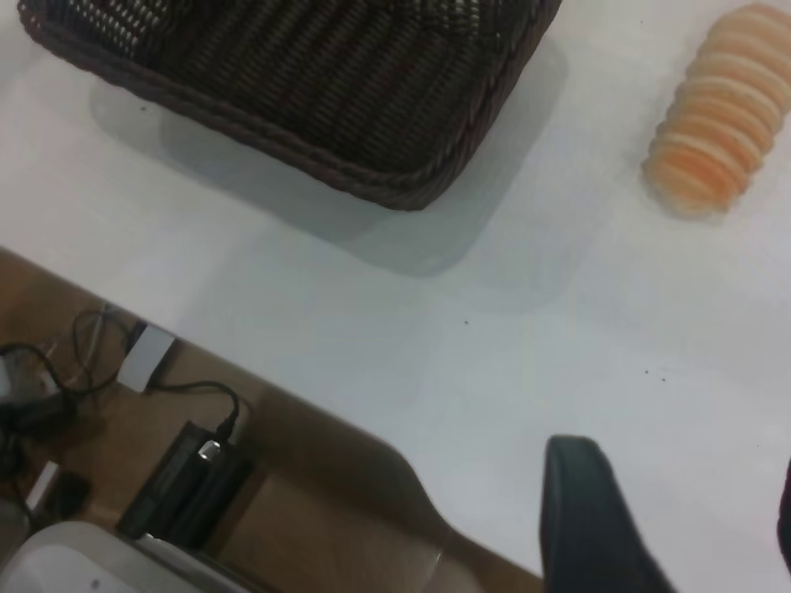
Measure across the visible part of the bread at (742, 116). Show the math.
Real span ≈ 6.2 cm
Edge pixels: (681, 85), (775, 133)
Span in the image = √((775 − 681)² + (133 − 85)²) = 106 px
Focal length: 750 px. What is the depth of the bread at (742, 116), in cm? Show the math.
Distance = focal length × real span / span in the image = 750 × 6.2 / 106 = 43.9 cm
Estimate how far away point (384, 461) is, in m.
1.303
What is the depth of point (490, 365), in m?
0.445
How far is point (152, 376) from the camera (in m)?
1.410
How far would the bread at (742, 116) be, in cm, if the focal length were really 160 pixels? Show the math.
Distance = focal length × real span / span in the image = 160 × 6.2 / 106 = 9.4 cm
